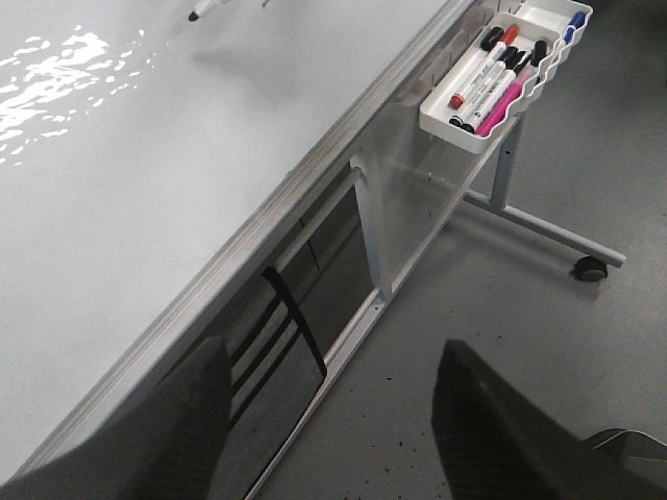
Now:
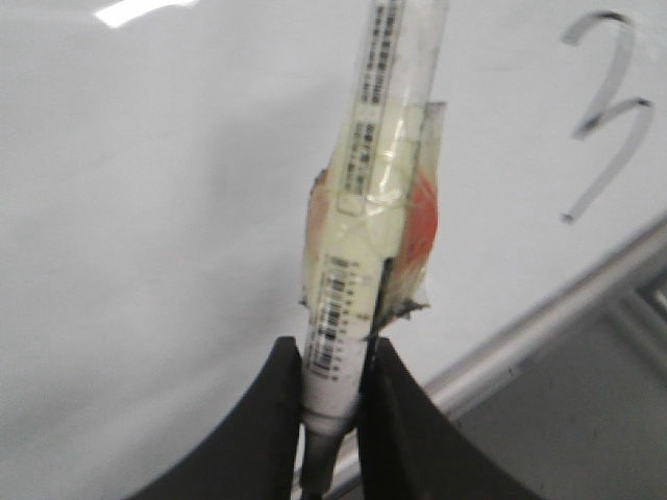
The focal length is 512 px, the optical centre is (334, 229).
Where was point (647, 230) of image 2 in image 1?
[341, 149]
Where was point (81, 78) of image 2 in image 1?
out of view
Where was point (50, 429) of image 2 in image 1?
out of view
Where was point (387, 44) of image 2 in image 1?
out of view
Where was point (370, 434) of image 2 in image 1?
on the gripper
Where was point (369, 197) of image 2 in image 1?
out of view
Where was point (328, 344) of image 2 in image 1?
out of view
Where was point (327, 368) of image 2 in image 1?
out of view
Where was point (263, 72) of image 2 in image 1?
out of view
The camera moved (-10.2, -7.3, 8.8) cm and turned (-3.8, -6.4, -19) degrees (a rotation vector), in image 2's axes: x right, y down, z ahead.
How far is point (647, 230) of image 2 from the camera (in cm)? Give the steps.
In image 1: (341, 149)
Lens distortion: small
With the camera's turn undone = (341, 149) rotated by (3.8, 6.4, 19) degrees = (430, 130)
Disparity in x = 430 - 647 = -217 px
Pixels from centre = 430 - 334 = 96 px
Depth = (focal length * move right - pixels from centre * move ahead) / disparity = (512 * (-10.2) - 96 * 8.8) / (-217) = (-5222.4 - 844.8) / (-217) = -6067.2 / (-217) = 28.0 cm
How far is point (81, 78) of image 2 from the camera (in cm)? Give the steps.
In image 1: out of view, so can't triangulate
Estimated depth ~ 14.6 cm
